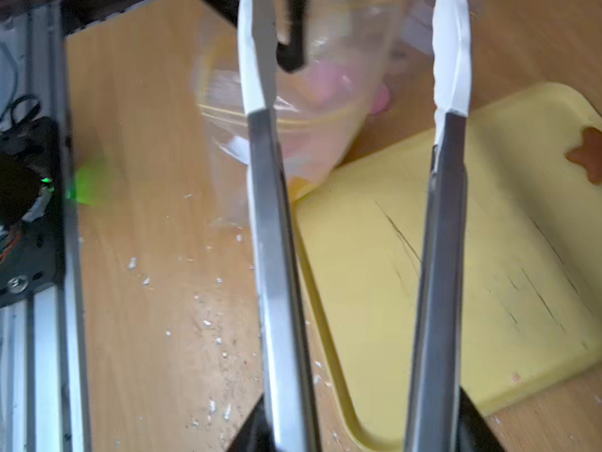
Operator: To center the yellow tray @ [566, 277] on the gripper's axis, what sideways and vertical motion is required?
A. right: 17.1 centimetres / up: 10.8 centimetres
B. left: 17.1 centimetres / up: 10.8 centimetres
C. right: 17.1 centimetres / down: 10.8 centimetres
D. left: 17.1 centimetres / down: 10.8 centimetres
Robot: C. right: 17.1 centimetres / down: 10.8 centimetres
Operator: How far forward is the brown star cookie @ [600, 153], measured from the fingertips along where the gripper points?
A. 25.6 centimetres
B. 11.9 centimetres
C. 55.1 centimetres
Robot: A. 25.6 centimetres
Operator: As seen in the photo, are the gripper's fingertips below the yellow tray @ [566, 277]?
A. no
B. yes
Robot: B. yes
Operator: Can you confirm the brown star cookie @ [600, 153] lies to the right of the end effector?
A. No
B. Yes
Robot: B. Yes
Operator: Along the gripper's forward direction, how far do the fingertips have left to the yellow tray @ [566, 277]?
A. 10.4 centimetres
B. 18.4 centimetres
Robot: B. 18.4 centimetres
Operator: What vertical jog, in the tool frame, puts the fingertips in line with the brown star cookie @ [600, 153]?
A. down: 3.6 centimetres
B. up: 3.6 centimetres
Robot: A. down: 3.6 centimetres
